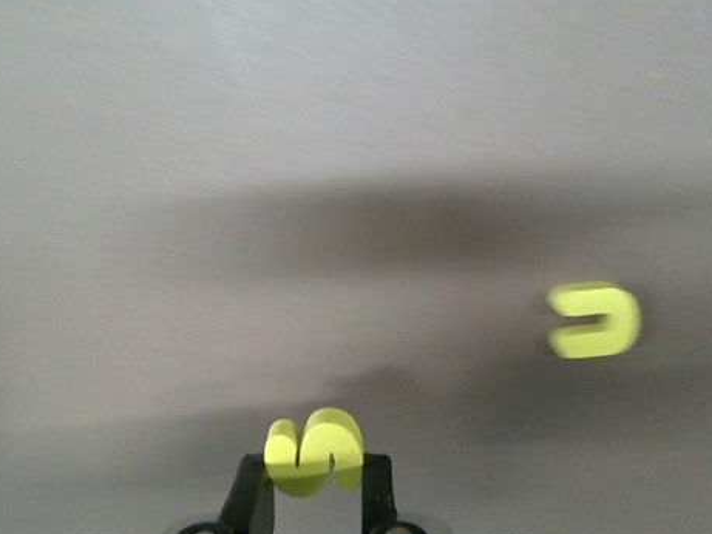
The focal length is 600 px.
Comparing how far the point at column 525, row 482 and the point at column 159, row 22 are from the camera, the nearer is the point at column 159, row 22.
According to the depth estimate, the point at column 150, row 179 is 18.9 cm from the camera.
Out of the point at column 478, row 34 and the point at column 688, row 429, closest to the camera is the point at column 478, row 34.
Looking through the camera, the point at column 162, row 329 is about 20.1 cm away.
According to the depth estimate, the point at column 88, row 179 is 19.0 cm from the camera.
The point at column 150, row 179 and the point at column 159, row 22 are 4.8 cm apart.
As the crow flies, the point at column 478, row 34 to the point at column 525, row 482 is 15.1 cm.
